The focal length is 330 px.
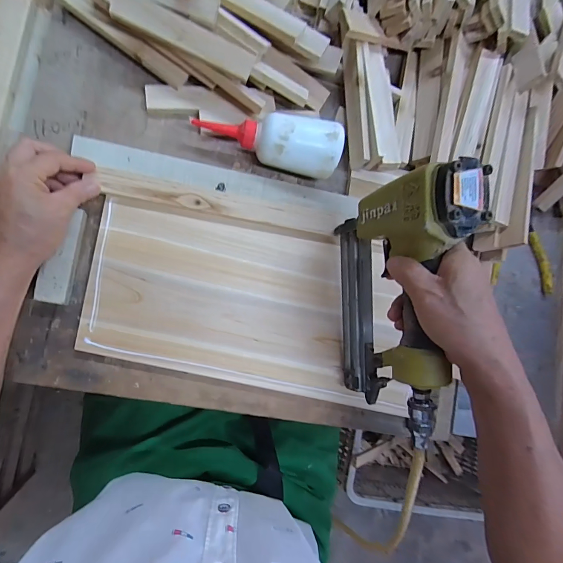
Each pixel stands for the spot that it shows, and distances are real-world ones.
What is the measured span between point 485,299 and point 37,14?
0.558 metres

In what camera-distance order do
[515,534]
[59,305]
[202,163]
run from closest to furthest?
[515,534]
[59,305]
[202,163]

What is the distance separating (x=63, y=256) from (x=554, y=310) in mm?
688

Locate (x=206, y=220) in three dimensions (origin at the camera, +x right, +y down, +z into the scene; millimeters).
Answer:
(-91, -69, 391)

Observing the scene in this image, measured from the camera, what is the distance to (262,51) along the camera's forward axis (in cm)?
42.2

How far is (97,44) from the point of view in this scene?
1.309ft

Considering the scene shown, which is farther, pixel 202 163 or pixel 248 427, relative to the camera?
pixel 248 427

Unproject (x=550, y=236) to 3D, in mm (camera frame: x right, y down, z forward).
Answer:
(419, -63, 596)

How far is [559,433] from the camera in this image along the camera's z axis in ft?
1.712

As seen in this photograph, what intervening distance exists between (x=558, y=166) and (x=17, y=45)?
2.381 ft

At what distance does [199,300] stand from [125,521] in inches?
9.10

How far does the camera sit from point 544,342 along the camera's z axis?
0.563 meters

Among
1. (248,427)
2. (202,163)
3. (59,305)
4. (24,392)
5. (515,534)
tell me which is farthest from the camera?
(24,392)

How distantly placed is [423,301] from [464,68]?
15.77 inches

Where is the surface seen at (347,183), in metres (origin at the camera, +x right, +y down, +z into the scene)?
(0.082, -0.125, 0.473)

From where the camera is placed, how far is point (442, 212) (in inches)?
11.28

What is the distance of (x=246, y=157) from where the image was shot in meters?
0.440

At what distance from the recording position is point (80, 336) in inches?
13.11

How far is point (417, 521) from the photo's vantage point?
1.153 meters

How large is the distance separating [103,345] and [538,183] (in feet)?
2.203

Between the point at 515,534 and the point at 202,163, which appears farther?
the point at 202,163

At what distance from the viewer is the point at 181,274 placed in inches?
15.03

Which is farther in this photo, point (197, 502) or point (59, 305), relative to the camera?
point (59, 305)
